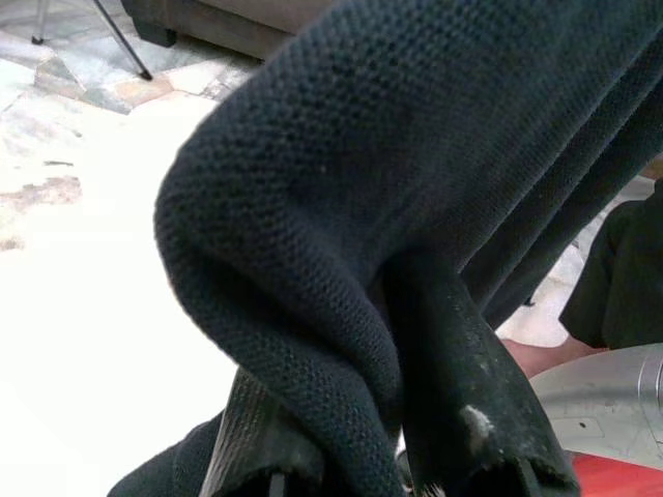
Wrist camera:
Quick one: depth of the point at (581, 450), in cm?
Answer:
40 cm
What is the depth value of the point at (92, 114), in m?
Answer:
1.23 m
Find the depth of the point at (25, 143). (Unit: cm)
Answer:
112 cm
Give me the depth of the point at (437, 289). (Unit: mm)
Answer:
74 mm
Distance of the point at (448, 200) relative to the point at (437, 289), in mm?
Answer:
18 mm
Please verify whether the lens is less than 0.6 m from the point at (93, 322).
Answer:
Nope
